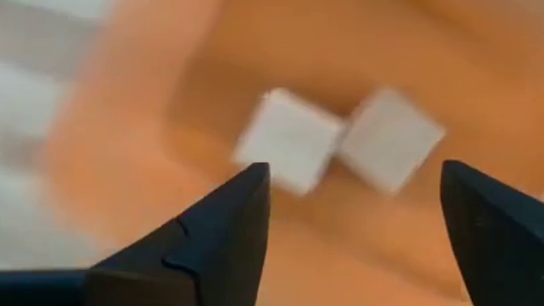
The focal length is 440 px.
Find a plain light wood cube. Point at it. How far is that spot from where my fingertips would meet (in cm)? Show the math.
Where the fingertips would meet: at (359, 178), depth ≈ 10.9 cm
Plain light wood cube: at (291, 136), depth ≈ 16.5 cm
Ahead = object depth - fingertip depth = 16.5 - 10.9 = 5.6 cm
Right of the fingertips ≈ -2.0 cm
Down from the fingertips ≈ -0.6 cm
Straight-line distance = √(ahead² + right² + down²) = √(5.6² + (-2.0)² + (-0.6)²) = 6.0 cm
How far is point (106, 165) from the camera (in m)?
0.19
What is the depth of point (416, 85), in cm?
19.3
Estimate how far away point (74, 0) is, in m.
0.19
